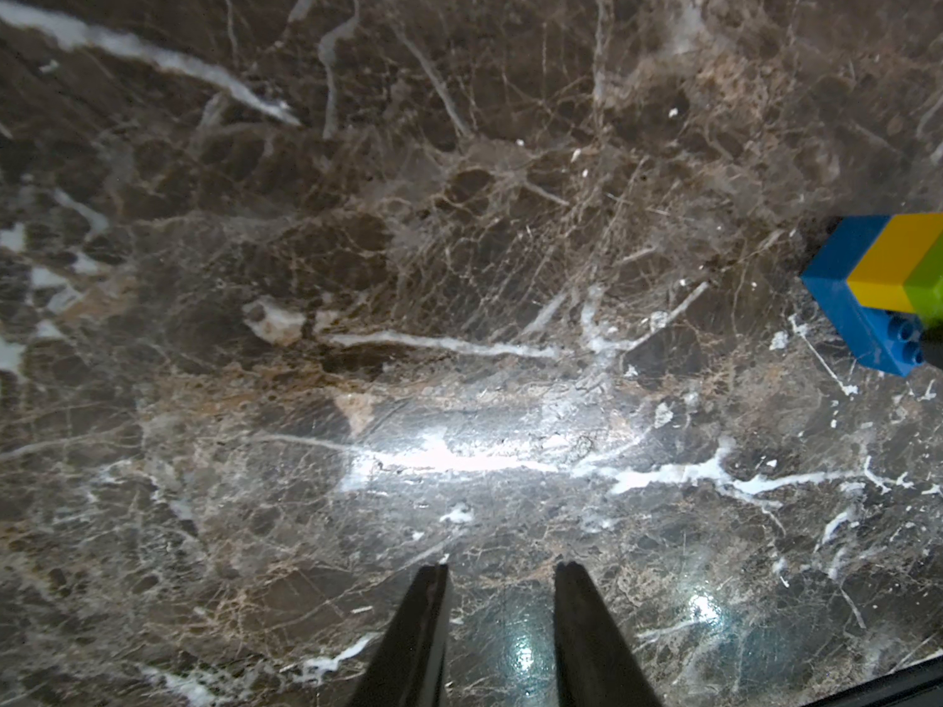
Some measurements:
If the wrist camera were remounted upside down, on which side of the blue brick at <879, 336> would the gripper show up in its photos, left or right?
right
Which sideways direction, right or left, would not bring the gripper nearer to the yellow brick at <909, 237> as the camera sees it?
left
